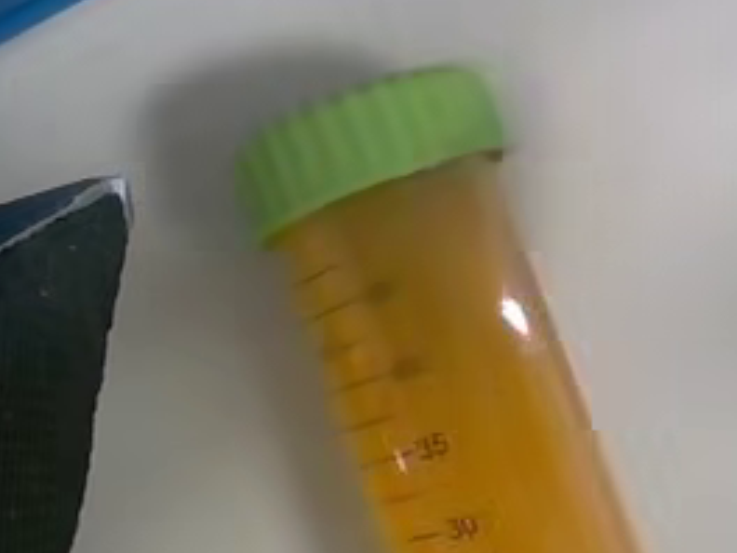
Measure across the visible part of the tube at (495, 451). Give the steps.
Actual size ≈ 2.9 cm
Opposite edges: (364, 496), (591, 419)
Size in the image = √((591 − 364)² + (496 − 419)²) = 240 px
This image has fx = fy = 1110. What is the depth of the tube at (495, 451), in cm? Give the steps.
Depth = focal length × actual size ÷ size in the image = 1110 × 2.9 ÷ 240 = 13.4 cm
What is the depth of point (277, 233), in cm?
13.8
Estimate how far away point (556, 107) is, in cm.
16.0
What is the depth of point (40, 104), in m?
0.156
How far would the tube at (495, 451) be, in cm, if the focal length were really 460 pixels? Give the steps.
Depth = focal length × actual size ÷ size in the image = 460 × 2.9 ÷ 240 = 5.6 cm
